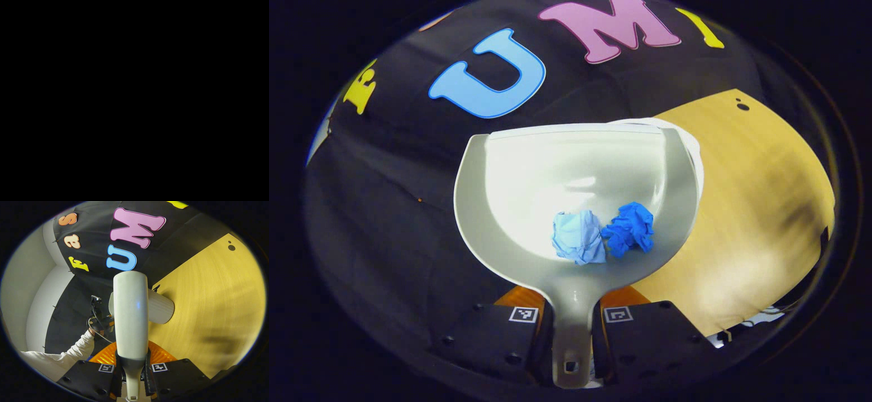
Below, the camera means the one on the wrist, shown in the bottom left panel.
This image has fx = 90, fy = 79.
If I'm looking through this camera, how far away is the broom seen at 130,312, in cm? 8.9 centimeters
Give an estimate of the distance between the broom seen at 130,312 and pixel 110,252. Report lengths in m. 0.834 meters
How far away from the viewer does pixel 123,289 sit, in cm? 9.1 centimeters
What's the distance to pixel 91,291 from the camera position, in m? 1.449 meters
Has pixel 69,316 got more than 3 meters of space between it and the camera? No
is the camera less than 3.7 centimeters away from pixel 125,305 No
